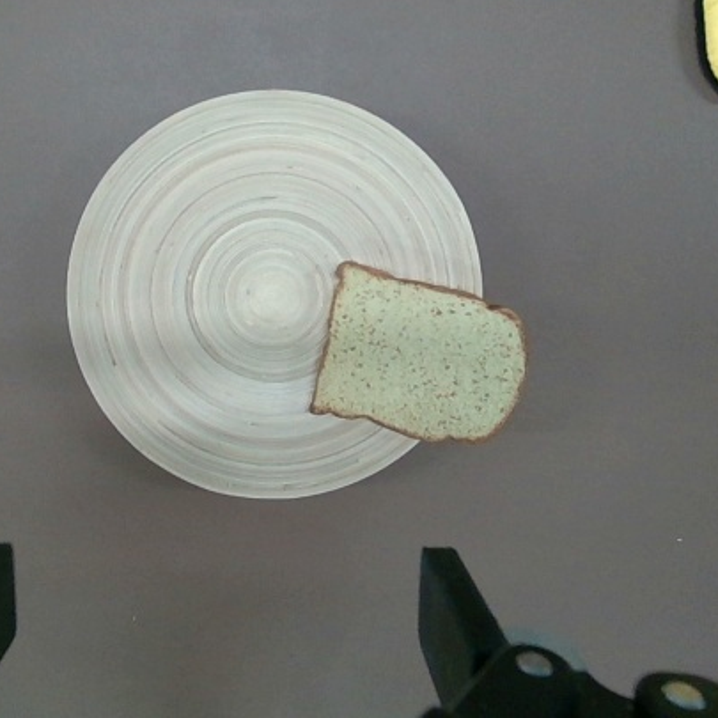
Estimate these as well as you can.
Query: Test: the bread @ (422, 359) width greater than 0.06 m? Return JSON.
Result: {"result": true}
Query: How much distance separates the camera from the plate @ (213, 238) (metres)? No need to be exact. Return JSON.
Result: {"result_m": 0.52}
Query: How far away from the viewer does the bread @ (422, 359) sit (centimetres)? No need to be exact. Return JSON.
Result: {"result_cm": 49}
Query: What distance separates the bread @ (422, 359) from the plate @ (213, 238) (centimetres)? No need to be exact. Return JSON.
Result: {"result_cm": 18}
